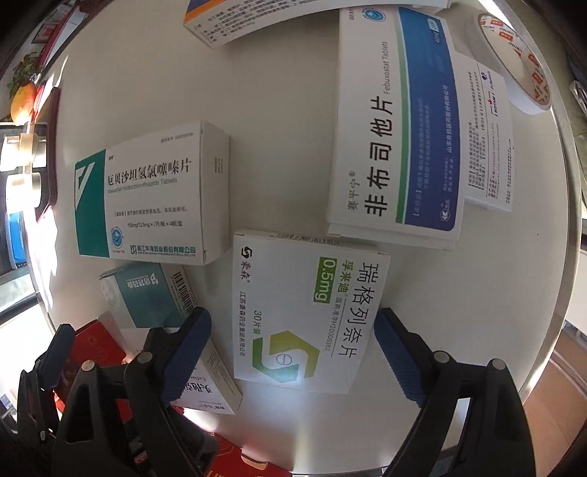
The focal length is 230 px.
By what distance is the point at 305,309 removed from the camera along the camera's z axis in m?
0.110

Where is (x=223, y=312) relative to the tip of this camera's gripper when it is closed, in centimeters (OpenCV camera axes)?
(-4.3, 0.4, 0.3)

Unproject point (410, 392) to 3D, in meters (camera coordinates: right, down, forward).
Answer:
(0.044, 0.054, 0.063)

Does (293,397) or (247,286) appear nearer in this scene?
(247,286)

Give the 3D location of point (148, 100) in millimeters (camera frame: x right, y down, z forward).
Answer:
(-98, -100, 107)

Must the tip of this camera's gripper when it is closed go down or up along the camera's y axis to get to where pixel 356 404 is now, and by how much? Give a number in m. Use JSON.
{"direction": "down", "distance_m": 0.082}

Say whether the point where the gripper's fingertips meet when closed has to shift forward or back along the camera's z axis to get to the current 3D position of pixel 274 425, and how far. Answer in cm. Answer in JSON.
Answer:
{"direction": "forward", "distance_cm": 2.7}

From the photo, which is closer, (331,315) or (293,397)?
(331,315)

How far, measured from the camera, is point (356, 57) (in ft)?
0.209

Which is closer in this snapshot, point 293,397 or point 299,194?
point 299,194

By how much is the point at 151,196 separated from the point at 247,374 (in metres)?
0.116

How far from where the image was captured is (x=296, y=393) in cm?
14.1

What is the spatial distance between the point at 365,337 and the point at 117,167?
0.153m

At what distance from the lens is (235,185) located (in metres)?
0.111

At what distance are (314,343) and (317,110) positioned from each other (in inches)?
4.72

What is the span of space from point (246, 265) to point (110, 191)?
8.1cm

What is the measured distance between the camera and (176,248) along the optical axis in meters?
0.085

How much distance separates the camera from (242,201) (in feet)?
0.369

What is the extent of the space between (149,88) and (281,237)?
14.2 centimetres

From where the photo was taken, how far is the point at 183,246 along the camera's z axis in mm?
84

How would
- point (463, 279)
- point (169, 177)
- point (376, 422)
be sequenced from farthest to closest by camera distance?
point (376, 422) → point (463, 279) → point (169, 177)

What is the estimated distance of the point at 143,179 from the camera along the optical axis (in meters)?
0.080

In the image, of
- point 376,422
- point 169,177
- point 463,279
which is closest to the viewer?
point 169,177

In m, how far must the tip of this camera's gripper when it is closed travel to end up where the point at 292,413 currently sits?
0.100

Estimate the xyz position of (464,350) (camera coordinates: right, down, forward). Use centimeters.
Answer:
(12.3, 7.4, 11.5)

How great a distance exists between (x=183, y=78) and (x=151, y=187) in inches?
3.34

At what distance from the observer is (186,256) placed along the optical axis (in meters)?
0.085
